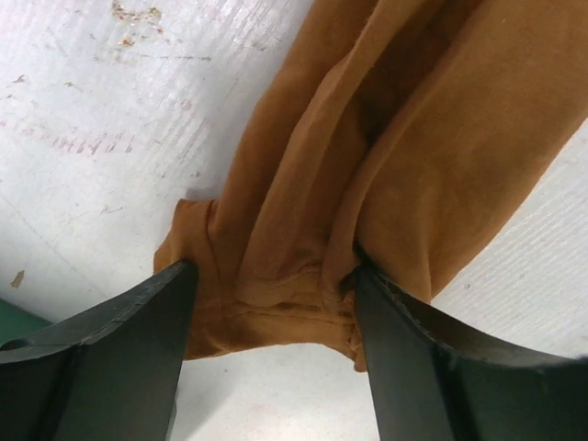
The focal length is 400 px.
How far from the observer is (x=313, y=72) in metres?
0.115

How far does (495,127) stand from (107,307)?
0.388 ft

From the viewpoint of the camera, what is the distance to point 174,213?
0.486 feet

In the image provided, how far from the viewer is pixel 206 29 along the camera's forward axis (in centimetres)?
12.1

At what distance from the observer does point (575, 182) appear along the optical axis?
5.50 inches

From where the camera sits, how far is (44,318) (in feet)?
0.605

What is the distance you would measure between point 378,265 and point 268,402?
118 millimetres

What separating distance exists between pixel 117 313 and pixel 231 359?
11.1cm

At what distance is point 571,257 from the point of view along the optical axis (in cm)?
15.5

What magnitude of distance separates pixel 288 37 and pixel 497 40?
0.192ft

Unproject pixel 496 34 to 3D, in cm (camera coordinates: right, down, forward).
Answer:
(5.4, -5.0, 10.7)

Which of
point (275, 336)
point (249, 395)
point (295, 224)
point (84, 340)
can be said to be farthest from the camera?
point (249, 395)

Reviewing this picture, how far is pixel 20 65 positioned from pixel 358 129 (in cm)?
11.2

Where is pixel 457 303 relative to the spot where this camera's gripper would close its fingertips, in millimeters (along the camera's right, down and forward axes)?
(77, 16, 19)

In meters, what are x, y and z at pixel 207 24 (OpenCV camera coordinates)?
(-0.026, -0.060, 0.121)

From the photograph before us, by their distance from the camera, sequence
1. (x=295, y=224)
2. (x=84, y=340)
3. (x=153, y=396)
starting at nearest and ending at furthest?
1. (x=84, y=340)
2. (x=153, y=396)
3. (x=295, y=224)

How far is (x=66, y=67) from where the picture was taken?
129mm

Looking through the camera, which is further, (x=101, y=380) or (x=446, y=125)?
(x=446, y=125)

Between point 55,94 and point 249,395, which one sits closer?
point 55,94

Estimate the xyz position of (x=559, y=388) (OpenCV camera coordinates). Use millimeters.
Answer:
(28, 18, 42)

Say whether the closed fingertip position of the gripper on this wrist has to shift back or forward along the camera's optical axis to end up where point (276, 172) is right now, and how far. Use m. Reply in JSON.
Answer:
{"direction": "back", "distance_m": 0.024}

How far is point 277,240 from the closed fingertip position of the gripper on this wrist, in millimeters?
24

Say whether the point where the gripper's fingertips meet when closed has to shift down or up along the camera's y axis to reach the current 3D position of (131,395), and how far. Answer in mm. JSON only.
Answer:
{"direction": "down", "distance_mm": 21}

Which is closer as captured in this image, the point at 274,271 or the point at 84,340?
the point at 84,340

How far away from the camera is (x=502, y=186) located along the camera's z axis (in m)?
0.125

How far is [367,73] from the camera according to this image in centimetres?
11.0

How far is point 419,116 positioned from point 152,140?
89 mm
